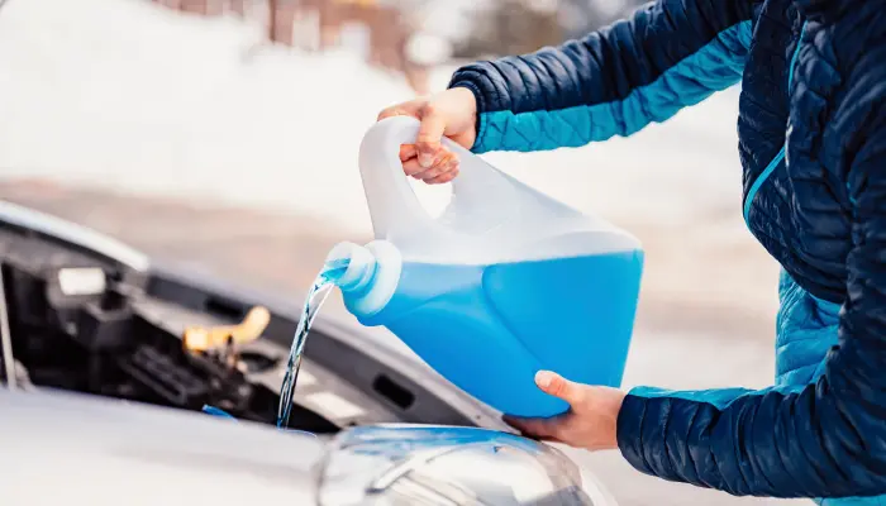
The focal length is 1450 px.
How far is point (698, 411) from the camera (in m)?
1.174
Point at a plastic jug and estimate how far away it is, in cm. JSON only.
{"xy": [490, 278], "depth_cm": 135.9}
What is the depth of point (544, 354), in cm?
141.2
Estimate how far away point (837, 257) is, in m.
1.135
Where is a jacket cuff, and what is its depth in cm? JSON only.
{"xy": [480, 99], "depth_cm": 144.3}
